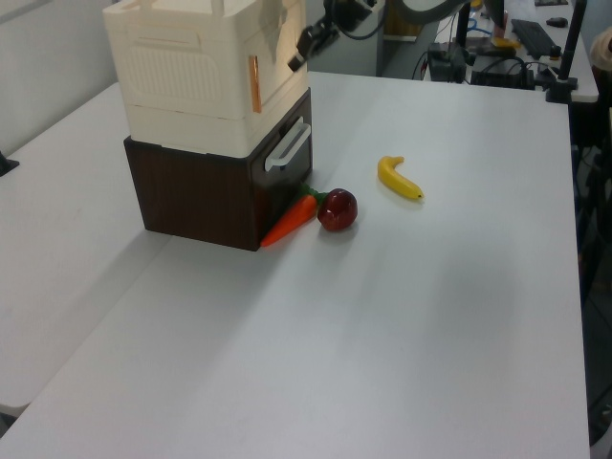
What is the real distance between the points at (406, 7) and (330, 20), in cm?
17.8
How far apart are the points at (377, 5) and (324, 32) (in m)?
0.099
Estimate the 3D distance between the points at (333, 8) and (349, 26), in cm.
4.1
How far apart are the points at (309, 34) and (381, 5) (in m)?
0.130
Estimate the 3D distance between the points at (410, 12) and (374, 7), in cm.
13.1
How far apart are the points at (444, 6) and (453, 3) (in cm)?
1.4
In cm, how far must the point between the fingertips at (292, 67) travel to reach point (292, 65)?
1.5
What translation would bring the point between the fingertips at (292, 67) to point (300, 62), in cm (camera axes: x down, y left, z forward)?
-0.4, -1.6, -1.7
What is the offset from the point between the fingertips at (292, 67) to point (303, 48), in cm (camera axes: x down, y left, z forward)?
-2.0, -2.2, -5.3
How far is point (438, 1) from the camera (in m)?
0.843
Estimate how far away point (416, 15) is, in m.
0.866
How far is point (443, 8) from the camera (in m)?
0.850
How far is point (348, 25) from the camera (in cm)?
100.4
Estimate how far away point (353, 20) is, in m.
0.999
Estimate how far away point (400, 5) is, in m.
0.872
